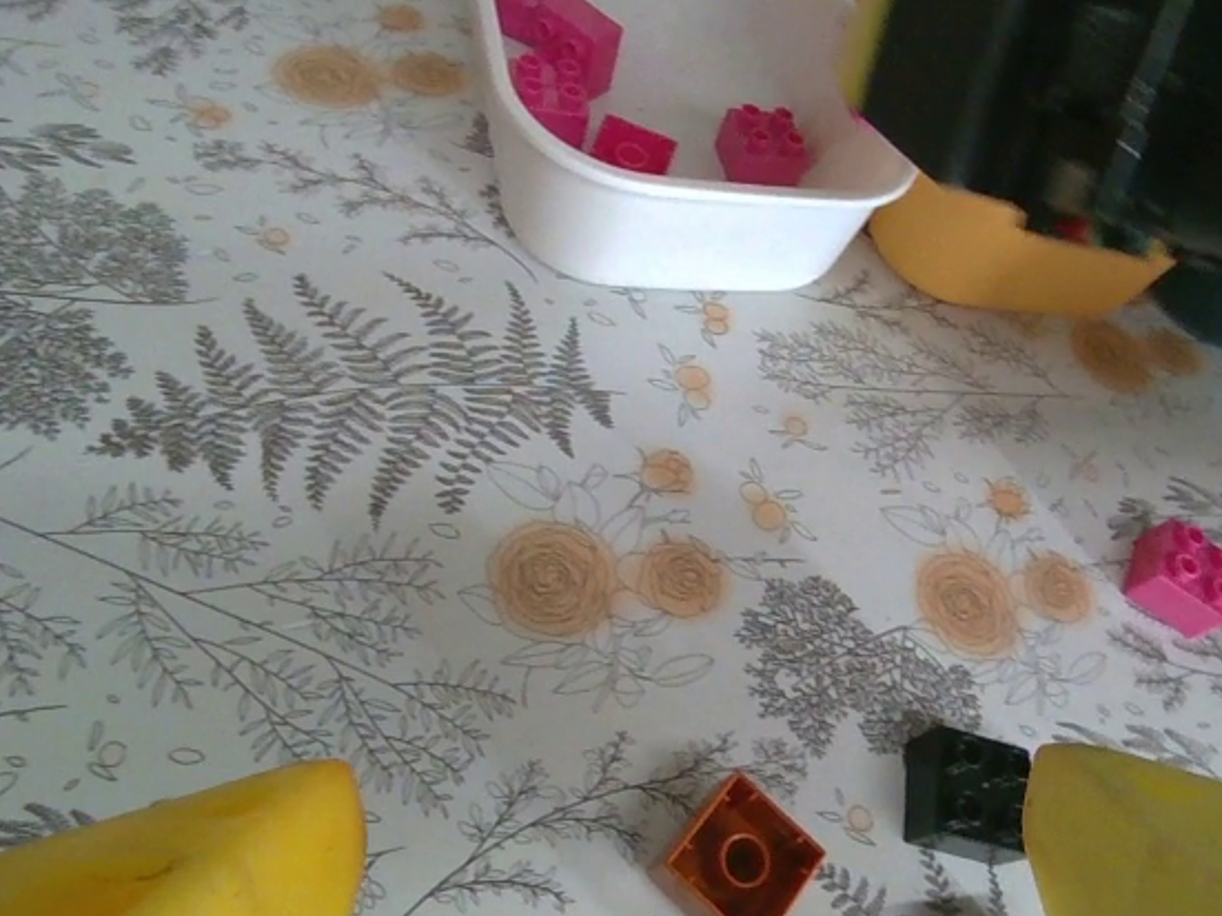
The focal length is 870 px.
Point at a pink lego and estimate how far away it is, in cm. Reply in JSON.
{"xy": [1180, 579], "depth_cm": 31.5}
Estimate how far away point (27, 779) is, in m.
0.203
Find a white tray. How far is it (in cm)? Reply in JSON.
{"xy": [730, 25], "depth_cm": 44.3}
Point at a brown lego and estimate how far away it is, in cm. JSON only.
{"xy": [741, 861], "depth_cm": 22.3}
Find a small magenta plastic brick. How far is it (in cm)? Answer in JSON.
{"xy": [622, 145], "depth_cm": 34.2}
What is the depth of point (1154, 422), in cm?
38.9
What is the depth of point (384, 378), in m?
0.287
